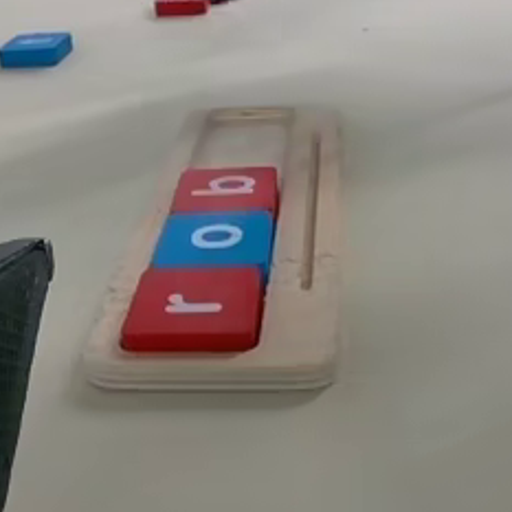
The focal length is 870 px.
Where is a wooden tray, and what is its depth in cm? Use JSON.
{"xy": [297, 139], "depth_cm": 30.0}
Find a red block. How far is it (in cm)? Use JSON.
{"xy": [185, 308], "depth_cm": 20.5}
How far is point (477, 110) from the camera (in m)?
0.328
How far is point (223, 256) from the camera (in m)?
0.224
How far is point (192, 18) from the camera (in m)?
0.485
